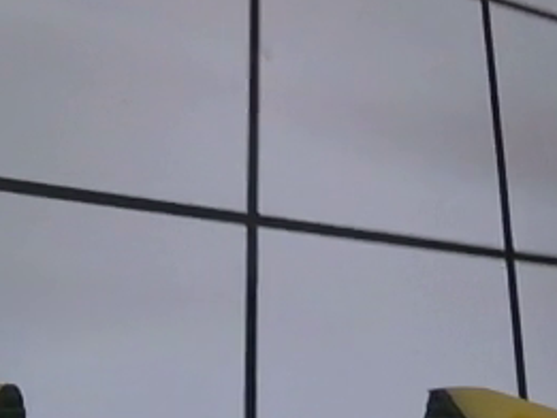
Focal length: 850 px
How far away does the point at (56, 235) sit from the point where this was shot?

about 22.1 cm

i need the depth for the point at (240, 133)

about 25.6 cm

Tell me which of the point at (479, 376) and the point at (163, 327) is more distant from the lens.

the point at (479, 376)

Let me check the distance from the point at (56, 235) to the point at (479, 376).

about 14.3 cm

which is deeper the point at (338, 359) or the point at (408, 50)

the point at (408, 50)

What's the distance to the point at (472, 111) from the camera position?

about 30.7 cm

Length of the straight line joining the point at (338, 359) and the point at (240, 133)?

about 7.3 cm

